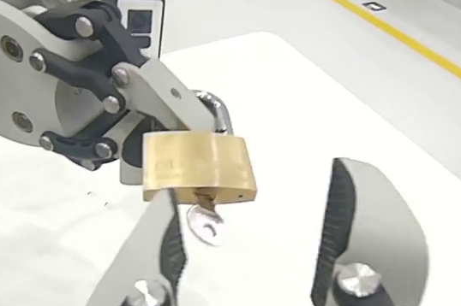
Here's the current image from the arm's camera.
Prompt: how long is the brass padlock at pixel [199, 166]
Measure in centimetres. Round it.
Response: 5cm

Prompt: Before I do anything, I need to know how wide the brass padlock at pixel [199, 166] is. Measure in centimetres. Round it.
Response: 3cm

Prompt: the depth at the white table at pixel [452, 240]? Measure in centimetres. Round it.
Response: 39cm

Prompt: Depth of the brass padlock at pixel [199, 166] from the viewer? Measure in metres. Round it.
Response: 0.17m

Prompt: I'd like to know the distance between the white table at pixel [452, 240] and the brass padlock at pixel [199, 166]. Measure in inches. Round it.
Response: 12in

